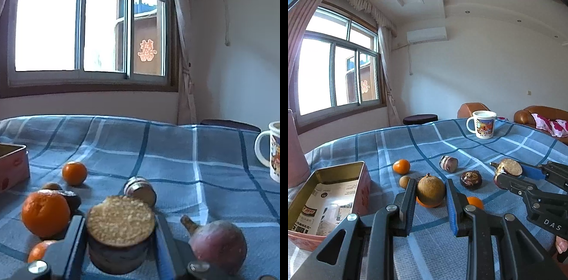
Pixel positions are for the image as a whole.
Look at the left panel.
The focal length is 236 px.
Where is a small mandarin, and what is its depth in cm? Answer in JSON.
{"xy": [74, 173], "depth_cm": 32.2}
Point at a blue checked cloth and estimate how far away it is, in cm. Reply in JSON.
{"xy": [278, 265], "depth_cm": 16.0}
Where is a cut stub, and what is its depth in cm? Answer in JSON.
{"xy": [120, 234], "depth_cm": 10.4}
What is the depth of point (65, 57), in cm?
154.2
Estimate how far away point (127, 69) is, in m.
1.95
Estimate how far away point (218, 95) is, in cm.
241.4
